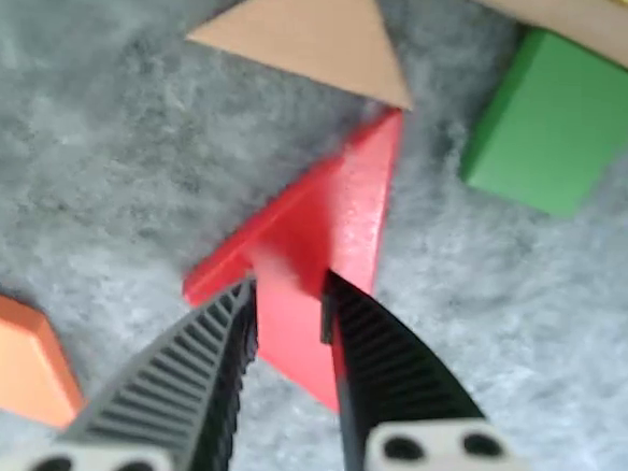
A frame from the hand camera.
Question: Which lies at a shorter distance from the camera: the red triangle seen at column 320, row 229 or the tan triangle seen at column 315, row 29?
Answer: tan triangle

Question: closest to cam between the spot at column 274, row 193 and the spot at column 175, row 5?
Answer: spot at column 175, row 5

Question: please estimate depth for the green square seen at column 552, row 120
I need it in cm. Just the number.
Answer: 11.2

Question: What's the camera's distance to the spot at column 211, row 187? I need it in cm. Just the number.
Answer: 11.1

